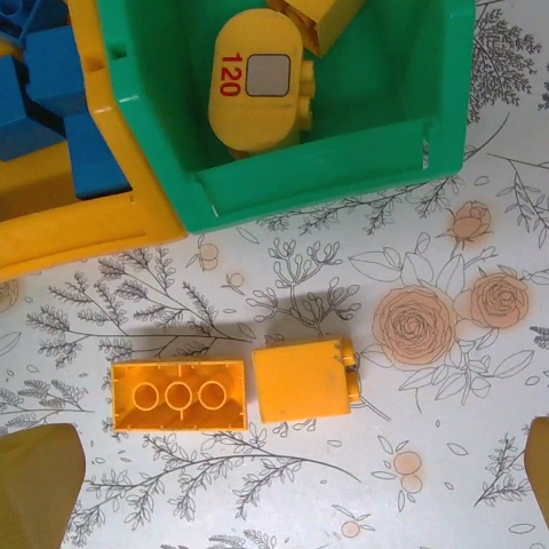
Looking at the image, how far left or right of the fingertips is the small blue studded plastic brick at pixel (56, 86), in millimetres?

Left 111 millimetres

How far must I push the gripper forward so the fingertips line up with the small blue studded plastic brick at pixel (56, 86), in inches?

5.9 inches

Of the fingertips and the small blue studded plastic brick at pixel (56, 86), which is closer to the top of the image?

The small blue studded plastic brick at pixel (56, 86)

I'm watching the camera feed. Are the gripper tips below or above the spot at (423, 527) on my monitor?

Above

